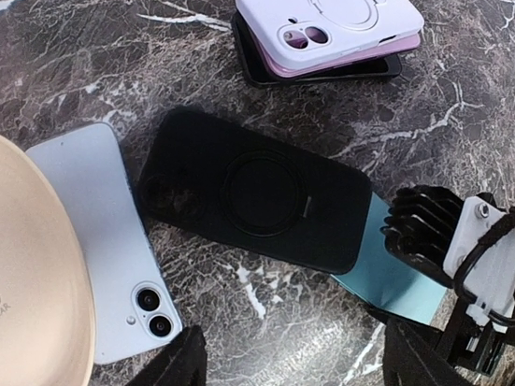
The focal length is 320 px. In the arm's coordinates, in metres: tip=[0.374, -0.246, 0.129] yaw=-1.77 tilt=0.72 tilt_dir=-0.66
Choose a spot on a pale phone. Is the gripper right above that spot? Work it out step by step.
Pale phone: at (138, 321)
Spot straight below the gripper: (231, 292)
Offset right in the image ≈ -0.060 m
Offset up in the image ≈ -0.017 m
Image right, in the arm's axes = (cos(yaw), sin(yaw)) = (cos(-1.77), sin(-1.77)) = (-0.198, -0.980)
Image up, in the arm's axes = (-sin(yaw), cos(yaw)) = (0.980, -0.198)
Move = offset right × image right + offset up × image up = -0.060 × (-0.198, -0.980) + (-0.017) × (0.980, -0.198) = (-0.005, 0.062) m
Target = tip + move = (0.374, -0.246) + (-0.005, 0.062) = (0.369, -0.184) m
Length of the move = √((-0.005)² + 0.062²) = 0.062 m
Lined up (within 0.02 m)? 0.062 ≥ 0.02, so no
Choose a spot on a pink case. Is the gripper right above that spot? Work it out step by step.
Pink case: at (406, 44)
Spot straight below the gripper: (231, 292)
Offset right in the image ≈ 0.127 m
Offset up in the image ≈ 0.183 m
Image right, in the arm's axes = (cos(yaw), sin(yaw)) = (cos(-1.77), sin(-1.77)) = (-0.198, -0.980)
Image up, in the arm's axes = (-sin(yaw), cos(yaw)) = (0.980, -0.198)
Move = offset right × image right + offset up × image up = 0.127 × (-0.198, -0.980) + 0.183 × (0.980, -0.198) = (0.154, -0.161) m
Target = tip + move = (0.374, -0.246) + (0.154, -0.161) = (0.528, -0.407) m
Length of the move = √(0.154² + (-0.161)²) = 0.223 m
Lined up (within 0.02 m)? 0.223 ≥ 0.02, so no
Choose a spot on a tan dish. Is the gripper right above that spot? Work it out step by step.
Tan dish: at (45, 302)
Spot straight below the gripper: (231, 292)
Offset right in the image ≈ -0.121 m
Offset up in the image ≈ -0.010 m
Image right, in the arm's axes = (cos(yaw), sin(yaw)) = (cos(-1.77), sin(-1.77)) = (-0.198, -0.980)
Image up, in the arm's axes = (-sin(yaw), cos(yaw)) = (0.980, -0.198)
Move = offset right × image right + offset up × image up = -0.121 × (-0.198, -0.980) + (-0.010) × (0.980, -0.198) = (0.014, 0.121) m
Target = tip + move = (0.374, -0.246) + (0.014, 0.121) = (0.388, -0.125) m
Length of the move = √(0.014² + 0.121²) = 0.122 m
Lined up (within 0.02 m)? 0.122 ≥ 0.02, so no
